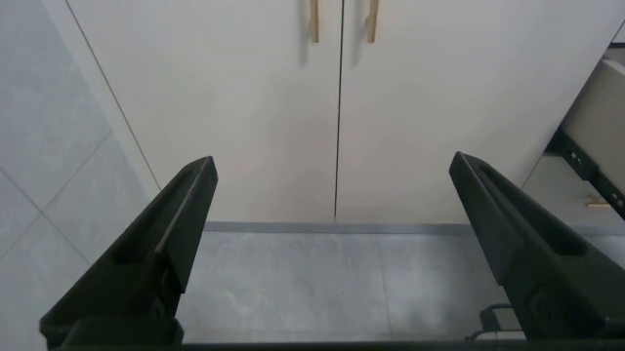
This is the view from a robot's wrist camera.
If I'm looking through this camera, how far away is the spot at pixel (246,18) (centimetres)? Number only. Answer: 45.0
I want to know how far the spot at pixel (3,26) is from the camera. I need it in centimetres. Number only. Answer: 39.6
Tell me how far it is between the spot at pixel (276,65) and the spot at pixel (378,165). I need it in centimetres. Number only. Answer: 28.2
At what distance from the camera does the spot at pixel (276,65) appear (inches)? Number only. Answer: 19.6
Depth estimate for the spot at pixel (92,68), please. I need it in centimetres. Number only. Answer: 51.4
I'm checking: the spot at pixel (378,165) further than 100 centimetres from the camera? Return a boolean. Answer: False
